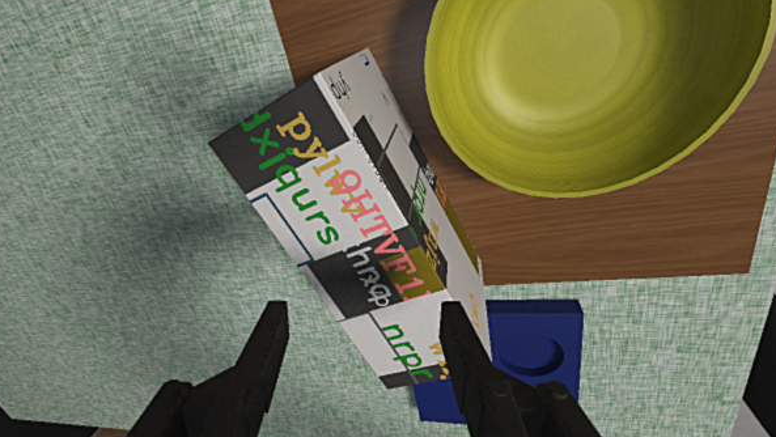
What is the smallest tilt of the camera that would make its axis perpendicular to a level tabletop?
32 degrees
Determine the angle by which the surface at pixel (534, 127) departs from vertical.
59 degrees
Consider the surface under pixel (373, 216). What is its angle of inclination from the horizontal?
0 degrees
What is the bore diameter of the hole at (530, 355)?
48 mm
